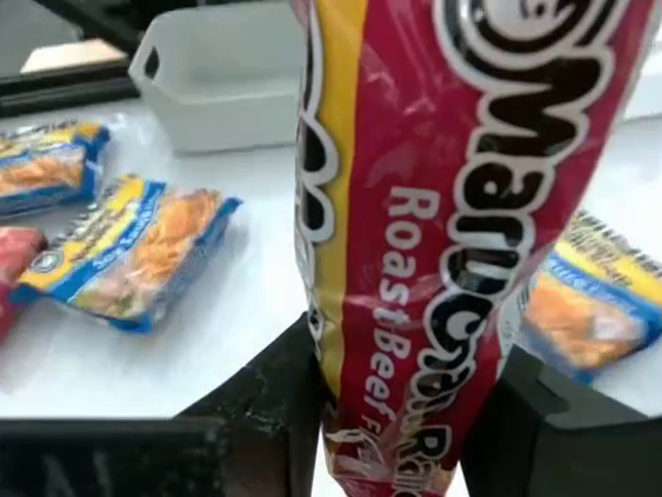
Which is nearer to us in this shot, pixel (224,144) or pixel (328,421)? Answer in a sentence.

Out of pixel (224,144) and pixel (328,421), closest to the camera is pixel (328,421).

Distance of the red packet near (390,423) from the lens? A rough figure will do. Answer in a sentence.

The image puts the red packet near (390,423) at a depth of 3 in.

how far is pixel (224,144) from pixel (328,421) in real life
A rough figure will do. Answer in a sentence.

As the crow flies, pixel (328,421) to pixel (224,144) is 14 in.

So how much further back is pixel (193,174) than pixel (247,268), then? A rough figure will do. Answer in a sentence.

Along the depth axis, pixel (193,174) lies beyond pixel (247,268) by 3 in.

